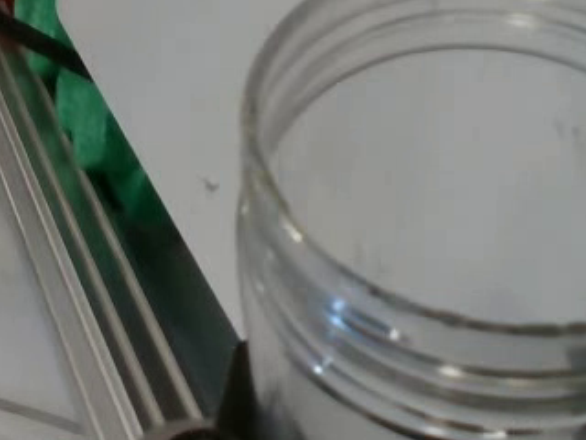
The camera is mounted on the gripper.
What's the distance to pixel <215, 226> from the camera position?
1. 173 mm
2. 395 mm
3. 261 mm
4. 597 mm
4.

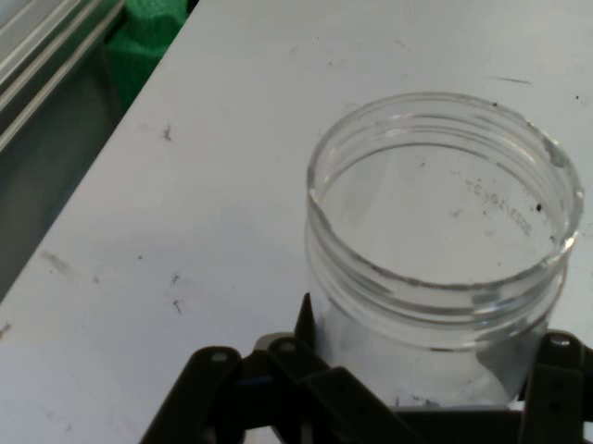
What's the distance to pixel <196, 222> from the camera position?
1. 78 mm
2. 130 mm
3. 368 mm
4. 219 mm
3.

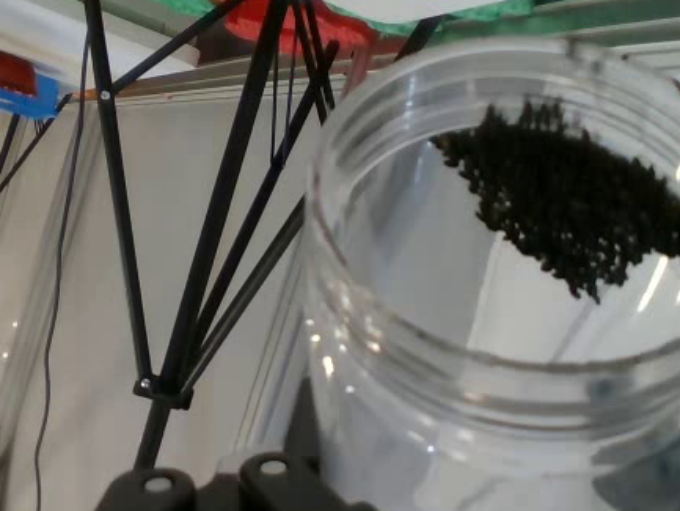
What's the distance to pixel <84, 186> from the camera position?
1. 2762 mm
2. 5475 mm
1.

